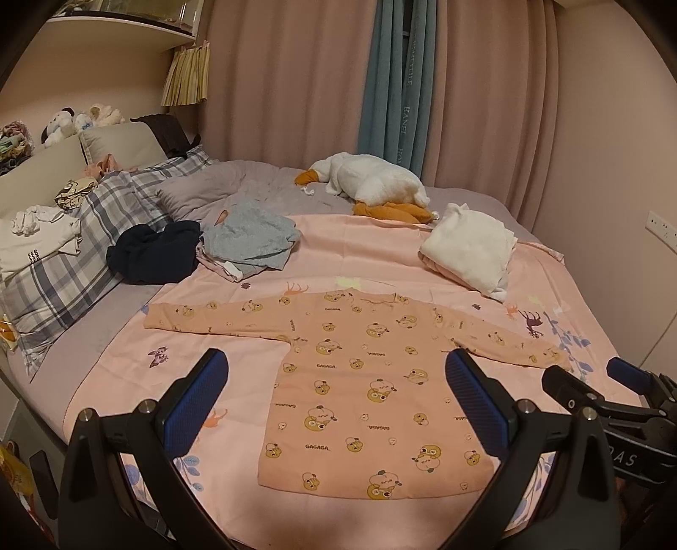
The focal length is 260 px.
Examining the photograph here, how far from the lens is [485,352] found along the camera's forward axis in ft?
1.58

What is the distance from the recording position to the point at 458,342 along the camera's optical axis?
0.51 metres

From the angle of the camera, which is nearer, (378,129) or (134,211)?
(134,211)

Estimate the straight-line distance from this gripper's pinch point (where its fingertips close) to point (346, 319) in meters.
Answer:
0.43

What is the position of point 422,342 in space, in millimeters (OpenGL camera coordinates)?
(171, -134, -508)

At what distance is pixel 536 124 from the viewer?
3.457 feet

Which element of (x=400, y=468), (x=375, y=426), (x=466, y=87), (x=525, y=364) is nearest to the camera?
(x=400, y=468)

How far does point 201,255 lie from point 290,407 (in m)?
0.50

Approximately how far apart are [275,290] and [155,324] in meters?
0.30

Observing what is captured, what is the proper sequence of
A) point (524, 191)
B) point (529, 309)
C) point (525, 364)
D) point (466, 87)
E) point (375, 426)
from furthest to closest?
point (524, 191) → point (466, 87) → point (529, 309) → point (525, 364) → point (375, 426)

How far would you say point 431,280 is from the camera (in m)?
0.70

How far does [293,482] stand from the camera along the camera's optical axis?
0.26 m

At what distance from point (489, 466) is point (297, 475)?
289mm

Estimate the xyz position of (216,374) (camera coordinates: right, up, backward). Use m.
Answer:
(-0.055, -0.043, -0.101)

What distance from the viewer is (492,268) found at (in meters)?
0.64

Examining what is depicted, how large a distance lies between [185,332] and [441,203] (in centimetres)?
117.6

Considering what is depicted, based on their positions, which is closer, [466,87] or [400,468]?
[400,468]

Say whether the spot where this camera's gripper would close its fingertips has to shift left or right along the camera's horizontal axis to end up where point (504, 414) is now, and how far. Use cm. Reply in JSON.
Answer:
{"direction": "right", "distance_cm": 5.3}

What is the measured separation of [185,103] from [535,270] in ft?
6.16

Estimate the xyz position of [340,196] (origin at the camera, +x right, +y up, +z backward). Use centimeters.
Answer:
(0.1, 35.0, -109.4)

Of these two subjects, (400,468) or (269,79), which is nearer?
(400,468)

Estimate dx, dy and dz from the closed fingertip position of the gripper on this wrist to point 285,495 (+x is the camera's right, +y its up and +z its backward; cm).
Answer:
(-7.0, -24.7, -11.1)

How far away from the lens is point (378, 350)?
1.585 ft

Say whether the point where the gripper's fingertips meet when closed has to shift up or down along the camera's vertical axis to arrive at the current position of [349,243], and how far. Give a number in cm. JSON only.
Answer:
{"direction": "up", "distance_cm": 13.5}

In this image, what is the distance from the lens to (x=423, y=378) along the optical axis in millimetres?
426

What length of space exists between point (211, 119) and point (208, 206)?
852 mm

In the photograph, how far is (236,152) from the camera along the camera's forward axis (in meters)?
1.37
